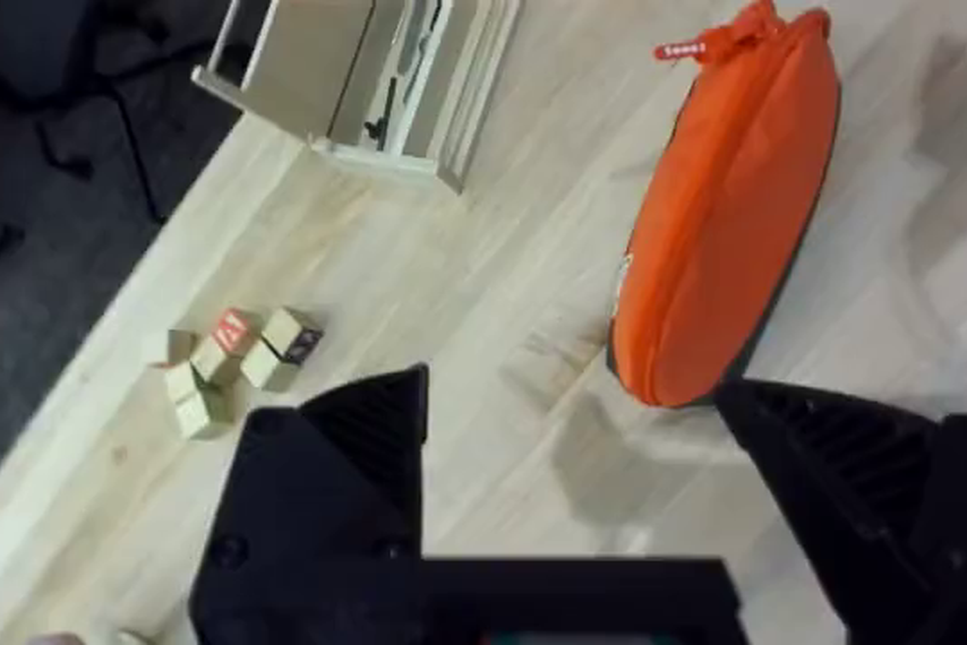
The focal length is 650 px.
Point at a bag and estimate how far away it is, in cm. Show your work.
Location: (729, 197)
Edge pixels: (645, 192), (807, 219)
Apparent span = √((807 − 645)² + (219 − 192)²) = 164 px
Physical span ≈ 8.8 cm
Distance = focal length × physical span / apparent span = 650 × 8.8 / 164 = 34.9 cm
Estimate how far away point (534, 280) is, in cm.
45.9
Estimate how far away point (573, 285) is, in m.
0.445
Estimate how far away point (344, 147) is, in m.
0.502
